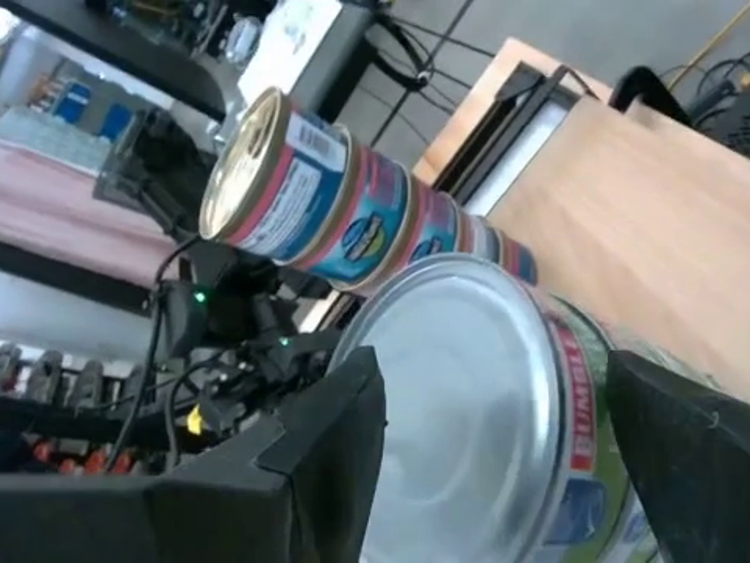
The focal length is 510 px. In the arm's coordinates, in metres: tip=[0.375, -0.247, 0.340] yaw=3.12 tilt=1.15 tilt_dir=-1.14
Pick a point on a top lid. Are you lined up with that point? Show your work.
Top lid: pixel (453, 383)
Spot straight below the gripper: (508, 374)
Offset right in the image ≈ -0.017 m
Offset up in the image ≈ 0.004 m
Image right, in the arm's axes = (cos(yaw), sin(yaw)) = (cos(3.12), sin(3.12)) = (-1.000, 0.022)
Image up, in the arm's axes = (-sin(yaw), cos(yaw)) = (-0.022, -1.000)
Move = offset right × image right + offset up × image up = -0.017 × (-1.000, 0.022) + 0.004 × (-0.022, -1.000) = (0.017, -0.004) m
Goal = tip + move = (0.375, -0.247) + (0.017, -0.004) = (0.392, -0.251) m
Length of the move = √(0.017² + (-0.004)²) = 0.017 m
Lined up (within 0.02 m)? 0.017 < 0.02, so yes
